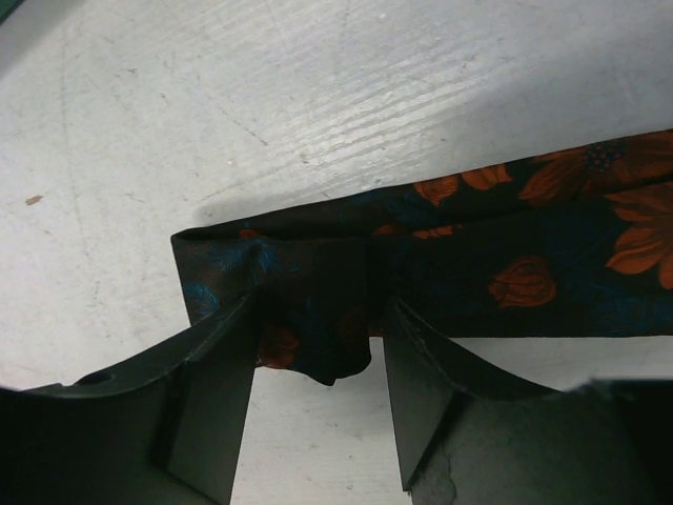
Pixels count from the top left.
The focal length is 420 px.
Weighing the point at x=383, y=205 against the point at x=492, y=405 for camera distance, the nearer is the point at x=492, y=405.
The image puts the point at x=409, y=176 at a depth of 5.7 in.
Looking through the camera, the point at x=640, y=355 is about 5.5 in away.
In this image, the depth of the point at x=90, y=286 is roughly 8.2 in.
